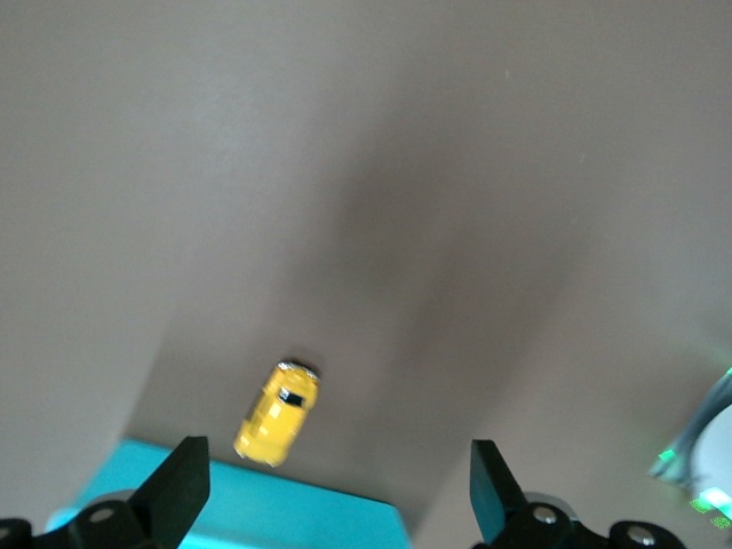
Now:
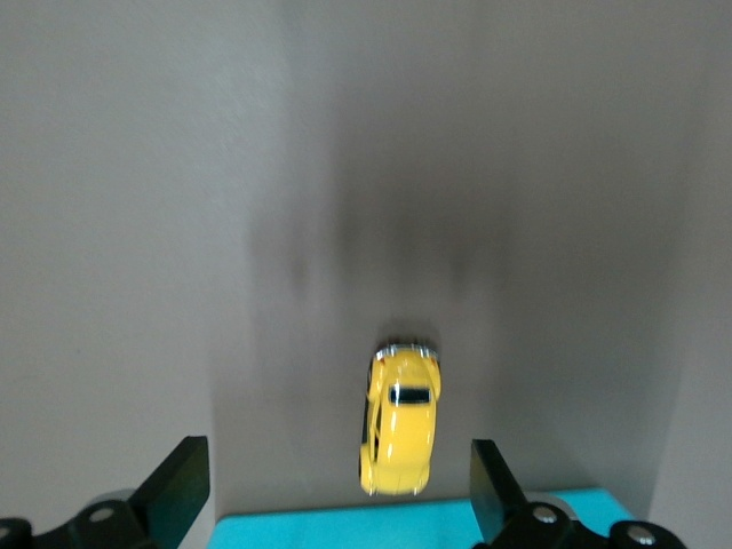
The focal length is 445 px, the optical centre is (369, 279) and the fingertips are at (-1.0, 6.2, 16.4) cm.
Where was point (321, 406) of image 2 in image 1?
[228, 384]
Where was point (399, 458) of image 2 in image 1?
[271, 436]
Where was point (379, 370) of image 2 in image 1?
[277, 374]
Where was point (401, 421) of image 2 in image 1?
[282, 414]
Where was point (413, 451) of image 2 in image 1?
[281, 435]
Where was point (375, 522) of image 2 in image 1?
[236, 478]
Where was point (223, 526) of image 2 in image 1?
[127, 449]
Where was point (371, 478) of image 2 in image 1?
[246, 445]
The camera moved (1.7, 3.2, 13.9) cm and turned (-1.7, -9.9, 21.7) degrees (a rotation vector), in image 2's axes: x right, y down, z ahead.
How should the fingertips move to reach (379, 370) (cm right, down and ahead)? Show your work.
Match in image 1: (277, 374)
Lens distortion: small, but the parallax is too slight for a reliable depth
Depth ~ 27.4 cm
Right of the camera = (x - centre x) * depth / focal length = (379 - 369) * 27.4 / 445 = 0.6 cm
Down from the camera = (y - centre y) * depth / focal length = (370 - 279) * 27.4 / 445 = 5.6 cm
From the fingertips = (right, down, depth) - fingertips = (0.6, 5.6, 27.4) - (-1.0, 6.2, 16.4) = (1.6, -0.6, 11.0) cm
Would the fingertips close on that exact spot? no
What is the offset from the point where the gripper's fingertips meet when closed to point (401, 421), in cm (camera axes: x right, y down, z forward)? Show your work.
Match in image 1: (282, 414)
Lens distortion: small, but the parallax is too slight for a reliable depth
Depth ~ 26.7 cm
Right of the camera = (x - centre x) * depth / focal length = (401 - 369) * 26.7 / 445 = 1.9 cm
Down from the camera = (y - centre y) * depth / focal length = (421 - 279) * 26.7 / 445 = 8.5 cm
From the fingertips = (right, down, depth) - fingertips = (1.9, 8.5, 26.7) - (-1.0, 6.2, 16.4) = (2.9, 2.3, 10.3) cm
Would the fingertips close on that exact spot? no
